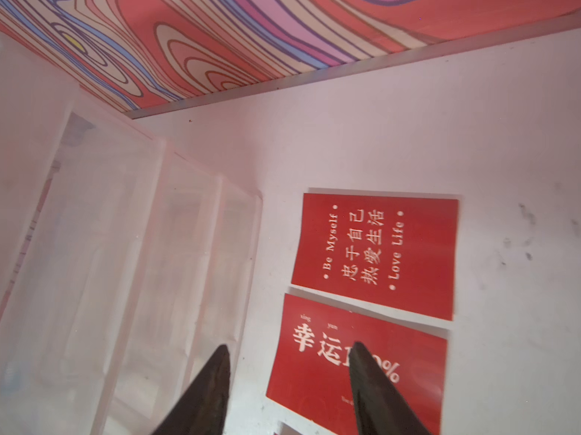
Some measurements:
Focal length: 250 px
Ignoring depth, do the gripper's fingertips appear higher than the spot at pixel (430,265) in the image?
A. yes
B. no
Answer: B
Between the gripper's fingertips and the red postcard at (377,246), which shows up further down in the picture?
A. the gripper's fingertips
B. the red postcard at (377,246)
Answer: A
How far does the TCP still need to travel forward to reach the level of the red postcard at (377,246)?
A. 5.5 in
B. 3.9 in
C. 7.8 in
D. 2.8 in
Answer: A
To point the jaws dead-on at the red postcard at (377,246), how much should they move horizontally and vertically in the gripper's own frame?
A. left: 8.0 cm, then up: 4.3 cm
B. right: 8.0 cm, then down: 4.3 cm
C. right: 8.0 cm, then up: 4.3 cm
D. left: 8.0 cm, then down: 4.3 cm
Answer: B
